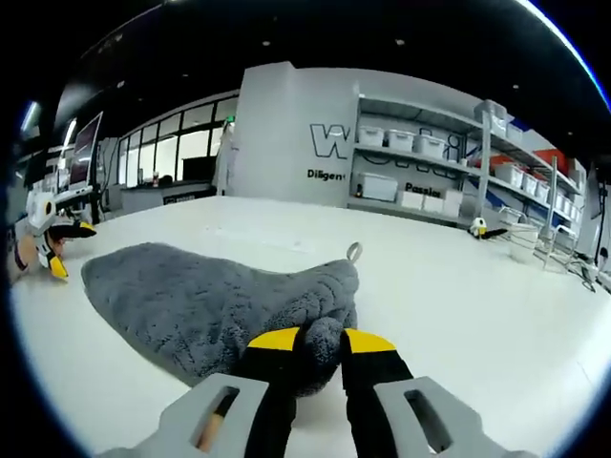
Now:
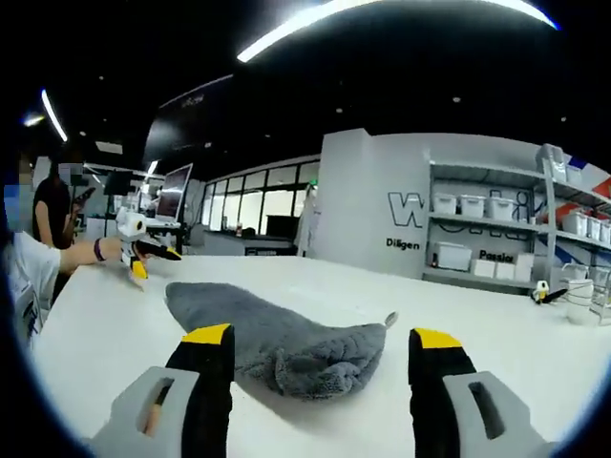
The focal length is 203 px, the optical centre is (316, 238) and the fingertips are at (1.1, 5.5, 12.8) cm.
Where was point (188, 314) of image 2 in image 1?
[109, 304]
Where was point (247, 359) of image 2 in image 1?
[198, 350]
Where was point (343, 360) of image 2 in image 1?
[320, 316]
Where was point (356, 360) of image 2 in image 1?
[334, 312]
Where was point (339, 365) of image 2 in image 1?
[318, 323]
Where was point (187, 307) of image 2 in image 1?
[106, 293]
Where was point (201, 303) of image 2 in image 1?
[121, 283]
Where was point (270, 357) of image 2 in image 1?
[225, 344]
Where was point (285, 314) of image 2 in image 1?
[226, 268]
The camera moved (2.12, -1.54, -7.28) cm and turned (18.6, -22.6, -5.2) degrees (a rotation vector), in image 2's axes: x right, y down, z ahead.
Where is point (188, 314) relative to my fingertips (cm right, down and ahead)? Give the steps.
In image 1: (109, 304)
Lens distortion: too large to triangulate
Depth ≈ 24.6 cm
Right of the camera ≈ -19.4 cm
Down from the camera ≈ 11.6 cm
Offset = (right, down, depth) - fingertips = (-19.4, 11.6, 24.6) - (1.1, 5.5, 12.8) = (-20.5, 6.1, 11.8) cm
Between the fingers? no
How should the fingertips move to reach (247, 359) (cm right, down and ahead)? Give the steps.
In image 1: (198, 350)
Lens distortion: too large to triangulate
Depth ≈ 17.7 cm
Right of the camera ≈ -7.3 cm
Down from the camera ≈ 12.8 cm
Offset = (right, down, depth) - fingertips = (-7.3, 12.8, 17.7) - (1.1, 5.5, 12.8) = (-8.4, 7.3, 4.9) cm
Between the fingers? no
